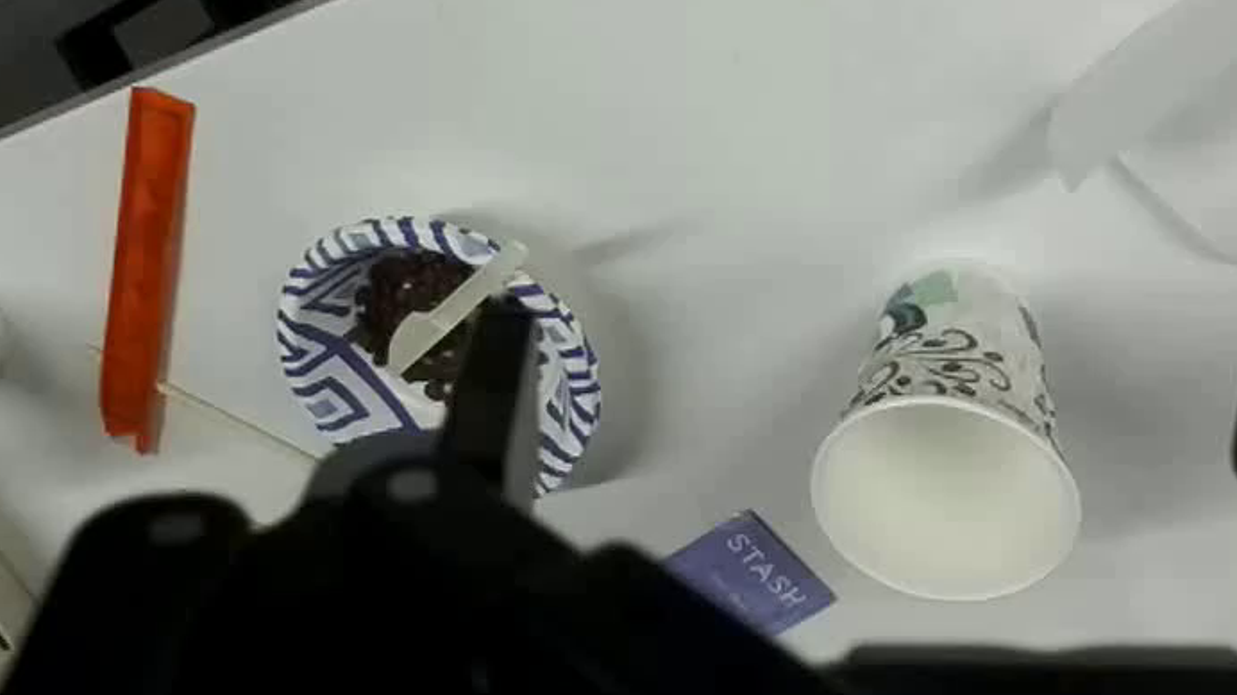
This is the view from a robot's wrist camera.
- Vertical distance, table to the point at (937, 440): 69 mm
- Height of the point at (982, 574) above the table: 107 mm
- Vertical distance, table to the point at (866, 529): 105 mm
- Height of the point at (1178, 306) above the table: 0 mm
